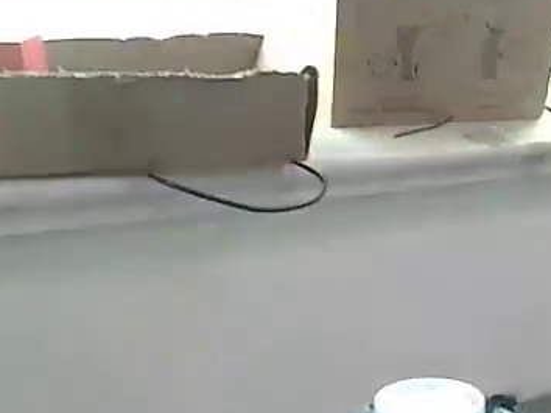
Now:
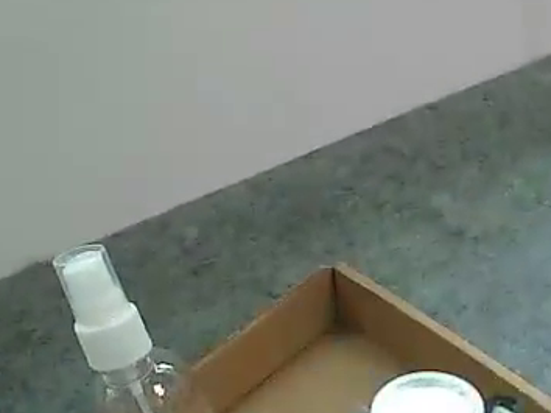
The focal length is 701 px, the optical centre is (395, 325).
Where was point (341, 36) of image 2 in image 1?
[345, 375]
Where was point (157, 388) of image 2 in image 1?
out of view
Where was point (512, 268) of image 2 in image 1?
out of view
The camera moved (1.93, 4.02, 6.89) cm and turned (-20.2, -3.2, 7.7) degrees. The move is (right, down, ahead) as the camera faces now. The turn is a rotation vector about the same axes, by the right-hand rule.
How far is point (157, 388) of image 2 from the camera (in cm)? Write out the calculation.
In image 1: out of view, so can't triangulate
Depth ~ 27.2 cm
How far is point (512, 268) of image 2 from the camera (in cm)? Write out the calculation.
In image 1: out of view, so can't triangulate
Depth ~ 42.3 cm
